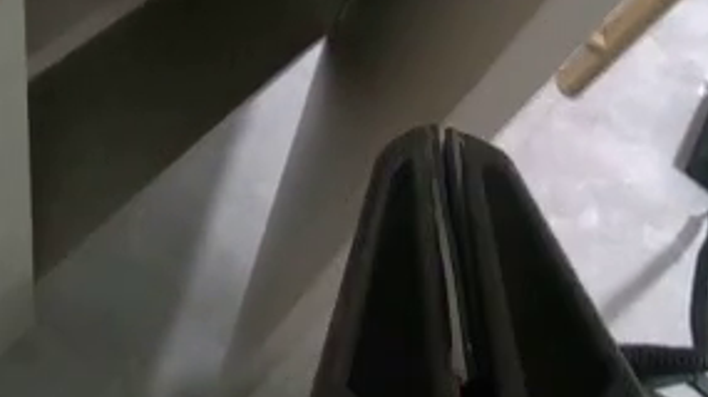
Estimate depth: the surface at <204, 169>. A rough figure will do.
Approx. 871 millimeters

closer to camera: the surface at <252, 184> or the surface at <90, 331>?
The surface at <90, 331>

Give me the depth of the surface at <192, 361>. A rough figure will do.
Approx. 777 millimeters

